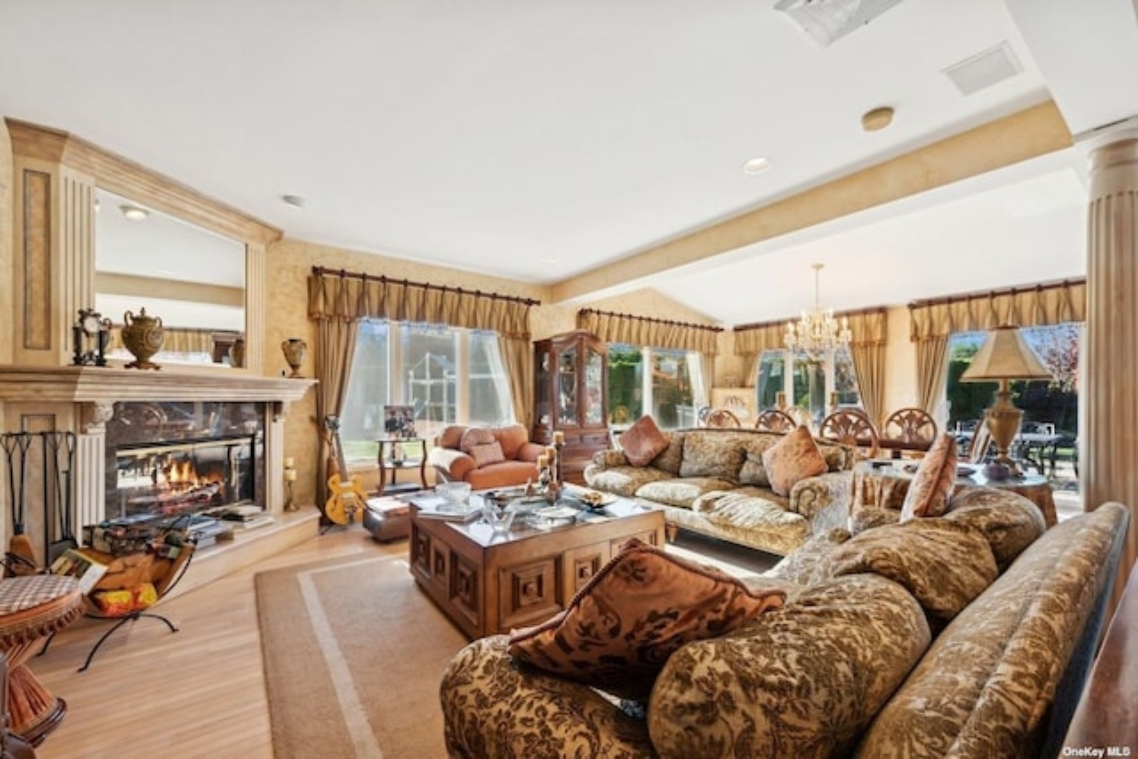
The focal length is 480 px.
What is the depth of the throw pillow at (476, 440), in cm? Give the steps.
Edge pixels: (460, 443), (494, 432)
Real span ≈ 35.8 cm
Span in pixels = √((494 − 460)² + (443 − 432)²) = 36 px
Distance from the camera = focal length × real span ÷ span in pixels = 480 × 35.8 ÷ 36 = 477.3 cm
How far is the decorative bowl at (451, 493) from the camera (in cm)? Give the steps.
Edge pixels: (435, 490), (471, 490)
Real span ≈ 22.4 cm
Span in pixels = 471 − 435 = 36 px
Distance from the camera = focal length × real span ÷ span in pixels = 480 × 22.4 ÷ 36 = 298.7 cm
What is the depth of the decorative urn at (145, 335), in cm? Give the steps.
Edge pixels: (143, 307), (143, 370)
Real span ≈ 38.3 cm
Span in pixels = 370 − 307 = 63 px
Distance from the camera = focal length × real span ÷ span in pixels = 480 × 38.3 ÷ 63 = 291.8 cm
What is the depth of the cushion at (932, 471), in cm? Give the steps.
Edge pixels: (948, 433), (911, 519)
Real span ≈ 36.2 cm
Span in pixels = √((948 − 911)² + (519 − 433)²) = 94 px
Distance from the camera = focal length × real span ÷ span in pixels = 480 × 36.2 ÷ 94 = 184.9 cm
